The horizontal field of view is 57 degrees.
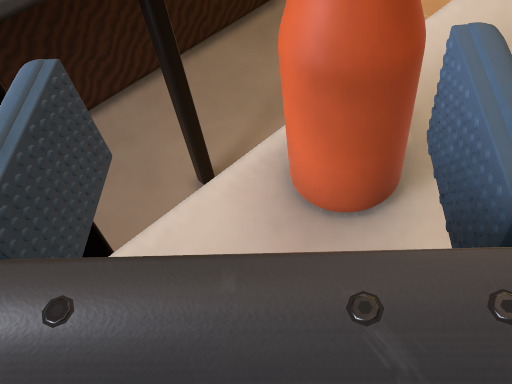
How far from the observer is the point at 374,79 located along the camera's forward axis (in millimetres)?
177

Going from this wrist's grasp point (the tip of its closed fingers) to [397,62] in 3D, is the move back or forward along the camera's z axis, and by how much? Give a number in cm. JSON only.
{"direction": "forward", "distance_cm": 4.6}

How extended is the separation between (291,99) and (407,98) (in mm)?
48

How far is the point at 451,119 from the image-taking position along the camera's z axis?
0.109 metres

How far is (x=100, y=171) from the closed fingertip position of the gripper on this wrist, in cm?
5.1

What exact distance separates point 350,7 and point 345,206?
0.341ft

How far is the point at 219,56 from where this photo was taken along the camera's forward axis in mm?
1631

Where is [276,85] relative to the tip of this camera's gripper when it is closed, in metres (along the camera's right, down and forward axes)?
(0.065, -0.312, 1.370)

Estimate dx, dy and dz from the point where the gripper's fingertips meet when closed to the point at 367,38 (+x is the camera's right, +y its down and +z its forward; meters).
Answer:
(0.040, -0.029, 0.038)

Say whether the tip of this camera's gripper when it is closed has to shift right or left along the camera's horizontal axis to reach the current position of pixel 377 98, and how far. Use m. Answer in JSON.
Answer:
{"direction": "right", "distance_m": 0.048}

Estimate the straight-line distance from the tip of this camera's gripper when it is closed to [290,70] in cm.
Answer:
6.7

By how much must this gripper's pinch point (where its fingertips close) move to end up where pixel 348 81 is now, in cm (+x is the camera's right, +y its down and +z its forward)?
(3.5, -1.6, 4.8)

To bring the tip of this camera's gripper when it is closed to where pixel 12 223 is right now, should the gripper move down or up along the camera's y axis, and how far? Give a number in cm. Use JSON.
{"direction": "down", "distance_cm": 3.2}

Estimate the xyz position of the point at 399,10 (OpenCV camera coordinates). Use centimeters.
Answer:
(5.0, -6.4, 16.6)

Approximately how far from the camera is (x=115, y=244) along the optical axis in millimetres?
1188

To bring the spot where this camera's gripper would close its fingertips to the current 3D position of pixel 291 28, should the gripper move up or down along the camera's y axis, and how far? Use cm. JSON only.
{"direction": "up", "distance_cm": 3.7}

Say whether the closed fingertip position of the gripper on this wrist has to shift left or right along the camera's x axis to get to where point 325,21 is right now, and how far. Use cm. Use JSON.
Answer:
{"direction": "right", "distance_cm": 2.5}

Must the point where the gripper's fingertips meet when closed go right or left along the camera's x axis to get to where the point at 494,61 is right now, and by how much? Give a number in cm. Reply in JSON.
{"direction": "right", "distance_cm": 4.9}

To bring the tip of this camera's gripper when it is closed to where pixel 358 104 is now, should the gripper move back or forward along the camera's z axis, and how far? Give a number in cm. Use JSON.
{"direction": "forward", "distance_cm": 5.6}

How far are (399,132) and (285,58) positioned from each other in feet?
0.199
